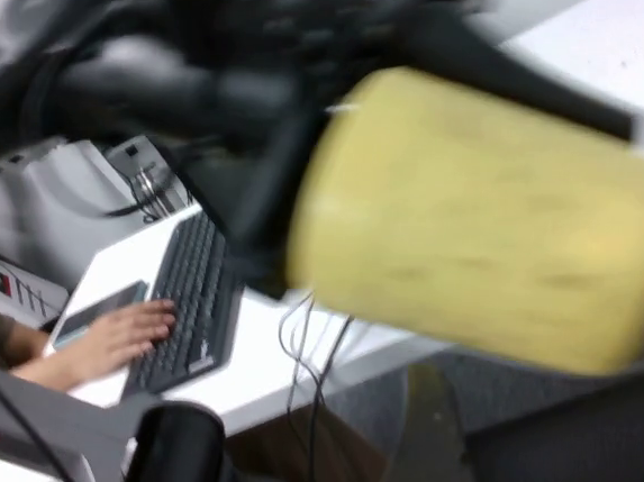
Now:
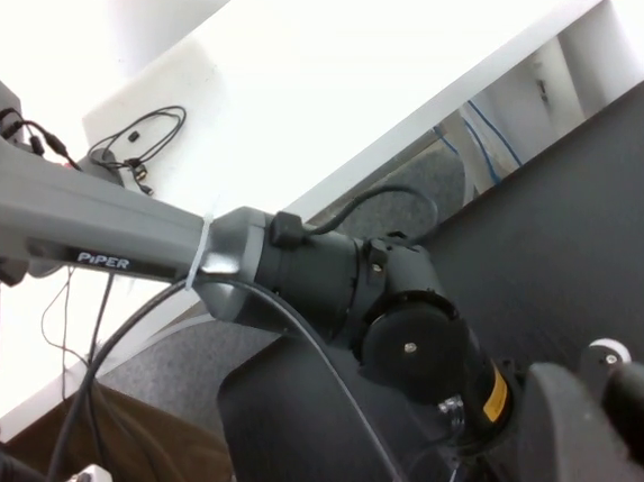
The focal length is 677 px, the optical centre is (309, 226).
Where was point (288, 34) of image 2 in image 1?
[592, 71]
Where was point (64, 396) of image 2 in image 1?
[289, 408]
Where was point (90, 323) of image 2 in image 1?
[328, 343]
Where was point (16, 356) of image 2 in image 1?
[249, 354]
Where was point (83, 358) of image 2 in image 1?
[315, 376]
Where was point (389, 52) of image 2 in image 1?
out of view
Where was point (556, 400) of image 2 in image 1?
on the gripper
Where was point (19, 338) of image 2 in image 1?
[255, 336]
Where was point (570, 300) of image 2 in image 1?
out of view
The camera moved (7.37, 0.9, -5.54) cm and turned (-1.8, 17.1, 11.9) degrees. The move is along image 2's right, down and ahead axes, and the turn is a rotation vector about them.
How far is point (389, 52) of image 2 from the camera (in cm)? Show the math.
Match in image 1: out of view, so can't triangulate
Estimated depth: about 86.0 cm
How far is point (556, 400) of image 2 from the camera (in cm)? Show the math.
Match in image 1: it moves with the camera, so can't triangulate
Estimated depth: about 9.7 cm
